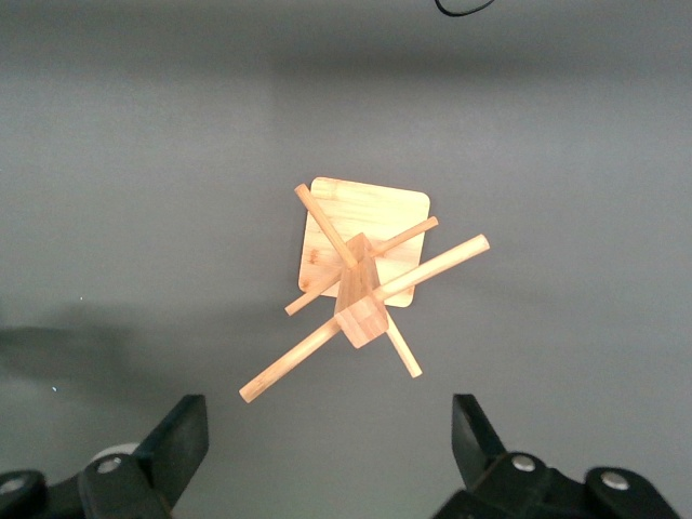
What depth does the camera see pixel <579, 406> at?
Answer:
62.5cm
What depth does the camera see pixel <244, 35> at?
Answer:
54.6cm
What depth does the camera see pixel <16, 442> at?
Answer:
64.6cm
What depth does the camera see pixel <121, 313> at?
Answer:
61.1cm
